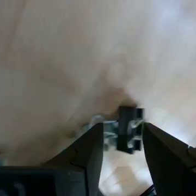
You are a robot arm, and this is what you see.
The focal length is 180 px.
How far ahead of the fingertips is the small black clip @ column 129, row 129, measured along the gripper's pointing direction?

Approximately 1.3cm.

